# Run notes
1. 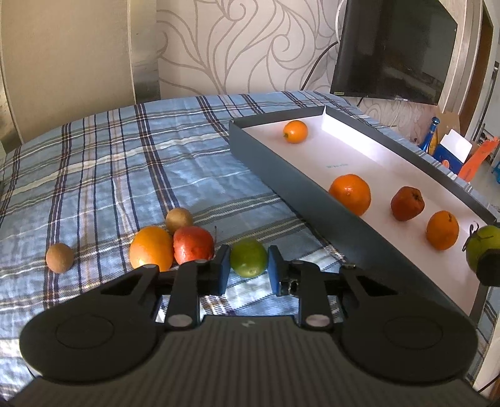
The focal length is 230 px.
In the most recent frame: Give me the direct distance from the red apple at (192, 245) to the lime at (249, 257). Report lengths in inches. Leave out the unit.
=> 1.5
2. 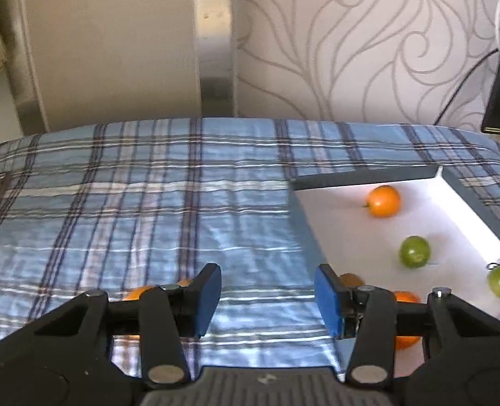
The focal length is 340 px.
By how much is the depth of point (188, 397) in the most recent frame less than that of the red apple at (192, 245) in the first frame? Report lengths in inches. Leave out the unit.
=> 3.6
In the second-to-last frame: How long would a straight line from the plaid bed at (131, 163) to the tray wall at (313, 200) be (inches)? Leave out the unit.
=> 8.2
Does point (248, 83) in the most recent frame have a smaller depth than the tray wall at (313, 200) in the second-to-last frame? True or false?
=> False.
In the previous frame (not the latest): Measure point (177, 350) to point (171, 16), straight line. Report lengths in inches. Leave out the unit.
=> 21.2
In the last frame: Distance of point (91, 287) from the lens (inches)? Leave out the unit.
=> 10.0
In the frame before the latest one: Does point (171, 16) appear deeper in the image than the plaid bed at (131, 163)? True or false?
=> True.
